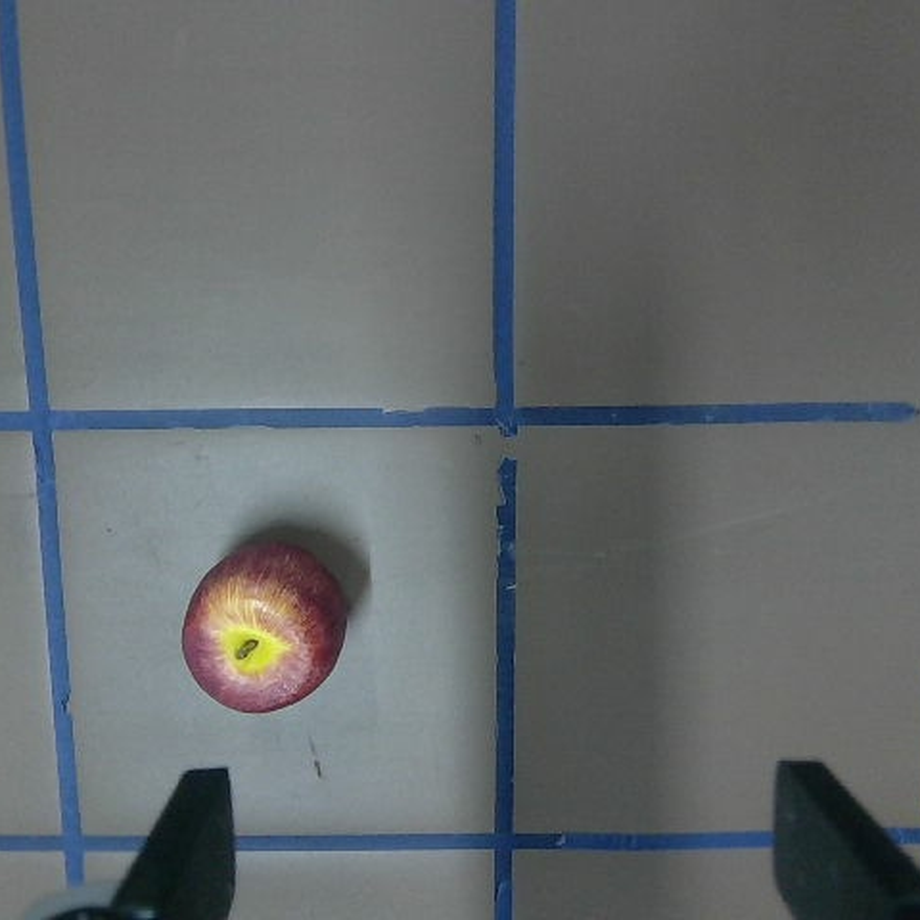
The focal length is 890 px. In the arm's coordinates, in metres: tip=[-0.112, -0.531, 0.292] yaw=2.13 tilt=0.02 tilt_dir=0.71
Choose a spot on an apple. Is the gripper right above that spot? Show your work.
Apple: pixel (263, 631)
Spot straight below the gripper: (454, 493)
Offset right in the image ≈ -0.092 m
Offset up in the image ≈ -0.053 m
Image right, in the arm's axes = (cos(yaw), sin(yaw)) = (cos(2.13), sin(2.13)) = (-0.531, 0.848)
Image up, in the arm's axes = (-sin(yaw), cos(yaw)) = (-0.848, -0.531)
Move = offset right × image right + offset up × image up = -0.092 × (-0.531, 0.848) + (-0.053) × (-0.848, -0.531) = (0.094, -0.050) m
New position = tip + move = (-0.112, -0.531) + (0.094, -0.050) = (-0.018, -0.581) m
Distance to move = √(0.094² + (-0.050)²) = 0.106 m
Lined up (within 0.02 m)? 0.106 ≥ 0.02, so no
